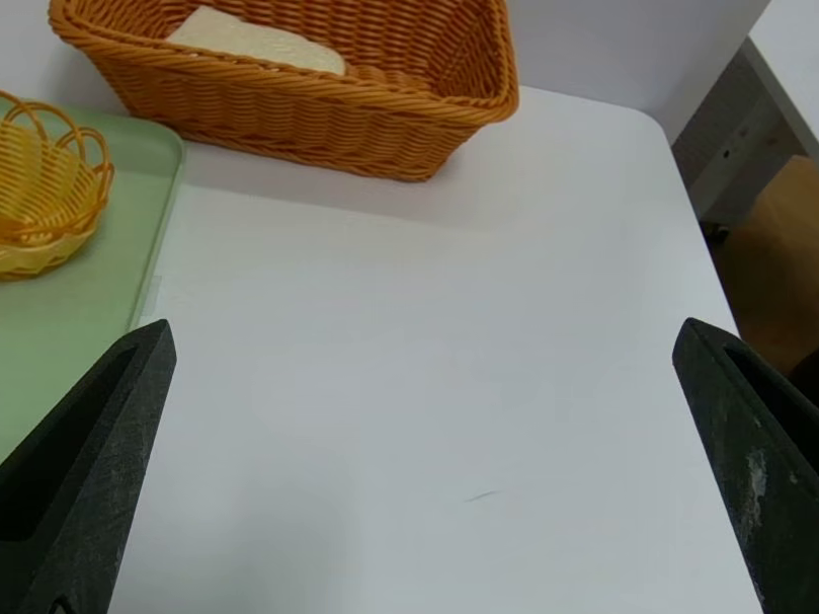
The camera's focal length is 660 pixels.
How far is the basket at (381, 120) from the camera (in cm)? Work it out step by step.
Physical span ~ 26.0 cm
Edges: (114, 90), (517, 90)
Span in pixels = 517 - 114 = 403 px
Depth = focal length * physical span / span in pixels = 660 * 26.0 / 403 = 42.6 cm
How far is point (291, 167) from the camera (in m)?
0.47
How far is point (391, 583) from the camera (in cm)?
31.6
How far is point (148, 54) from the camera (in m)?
0.37
